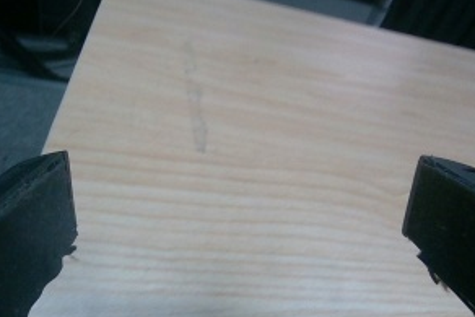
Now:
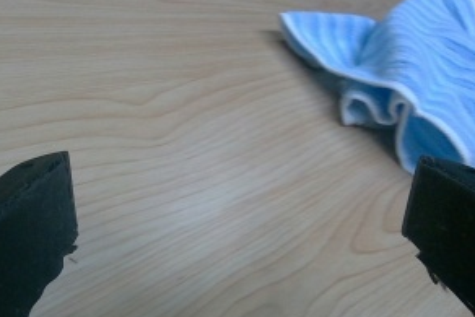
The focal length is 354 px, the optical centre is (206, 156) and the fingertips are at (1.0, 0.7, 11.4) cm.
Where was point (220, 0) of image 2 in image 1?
[458, 122]
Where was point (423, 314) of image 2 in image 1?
out of view
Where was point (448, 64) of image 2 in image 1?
out of view
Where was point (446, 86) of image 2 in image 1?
out of view
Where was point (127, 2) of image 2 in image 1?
[375, 109]
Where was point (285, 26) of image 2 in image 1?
out of view
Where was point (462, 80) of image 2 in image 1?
out of view
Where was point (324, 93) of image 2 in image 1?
out of view
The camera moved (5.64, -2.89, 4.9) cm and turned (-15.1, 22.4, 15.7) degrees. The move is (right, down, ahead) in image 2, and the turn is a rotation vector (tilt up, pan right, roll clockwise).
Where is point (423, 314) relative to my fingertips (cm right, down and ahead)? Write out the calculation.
Match in image 1: out of view, so can't triangulate
Estimated depth ≈ 15.5 cm
Right of the camera = (x - centre x) · depth / focal length = (423 - 206) · 15.5 / 354 = 9.5 cm
Down from the camera = (y - centre y) · depth / focal length = (314 - 156) · 15.5 / 354 = 6.9 cm
Offset = (right, down, depth) - fingertips = (9.5, 6.9, 15.5) - (1.0, 0.7, 11.4) = (8.5, 6.2, 4.1) cm
If I closed now, would that point be between the fingertips? no
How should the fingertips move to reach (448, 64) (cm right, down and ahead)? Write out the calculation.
Match in image 1: out of view, so can't triangulate
Estimated depth ≈ 27.0 cm
Right of the camera ≈ 18.6 cm
Down from the camera ≈ -7.1 cm
Offset = (right, down, depth) - fingertips = (18.6, -7.1, 27.0) - (1.0, 0.7, 11.4) = (17.6, -7.8, 15.6) cm
If I closed now, would that point be between the fingertips? no
